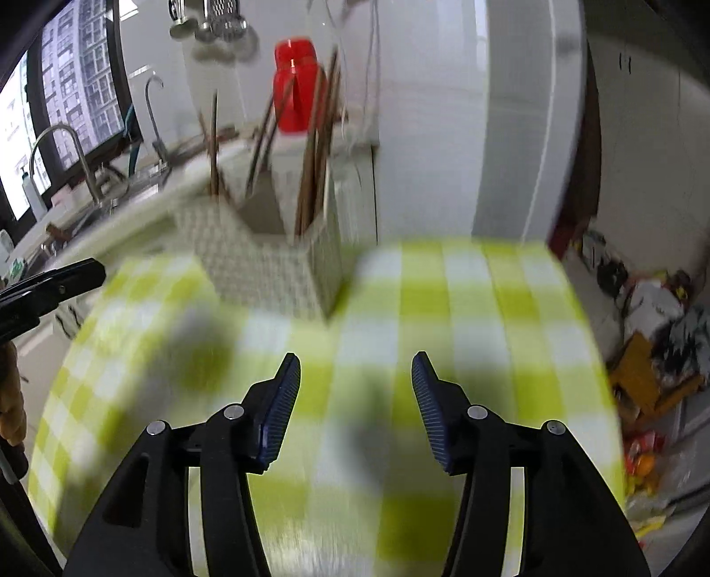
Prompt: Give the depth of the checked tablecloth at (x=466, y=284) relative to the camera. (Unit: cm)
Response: 30.8cm

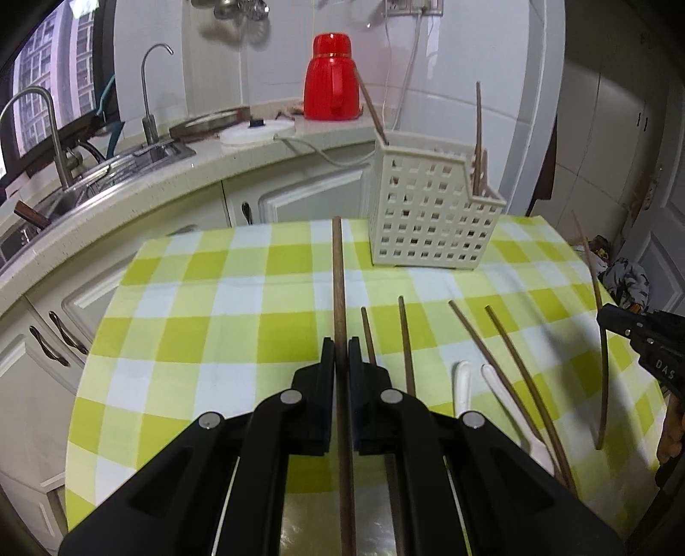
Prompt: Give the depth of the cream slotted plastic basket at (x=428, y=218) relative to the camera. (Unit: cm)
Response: 26.5cm

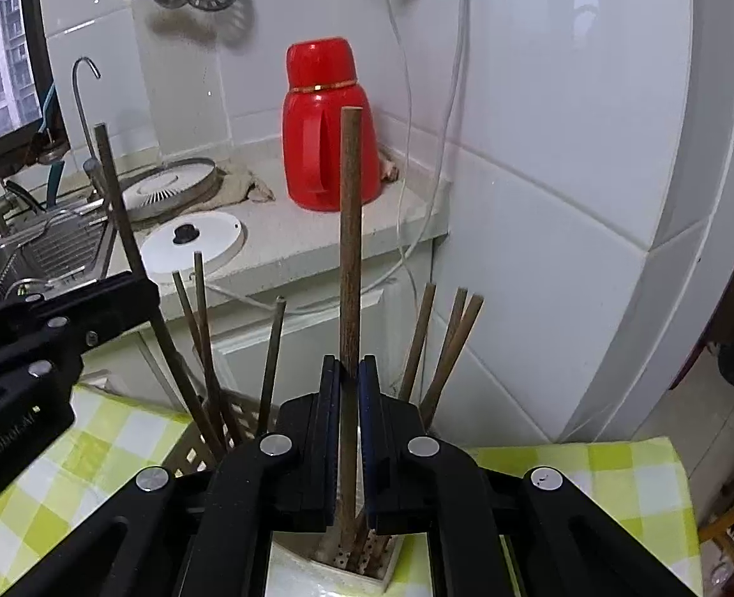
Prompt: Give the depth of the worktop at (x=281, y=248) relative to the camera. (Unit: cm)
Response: 48.1cm

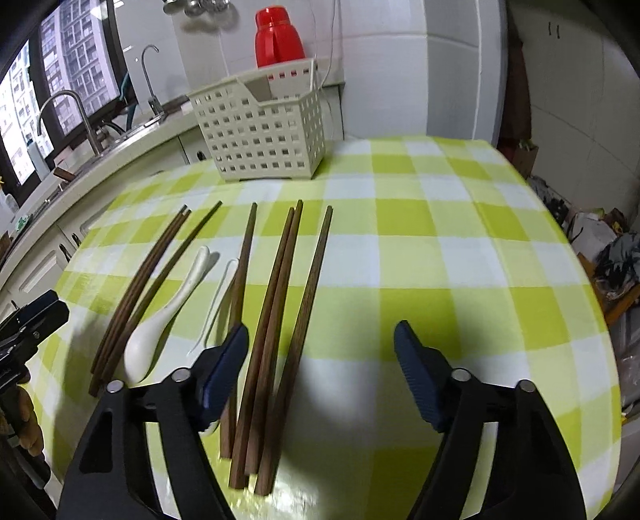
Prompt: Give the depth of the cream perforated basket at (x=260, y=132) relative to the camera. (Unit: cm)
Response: 25.3cm

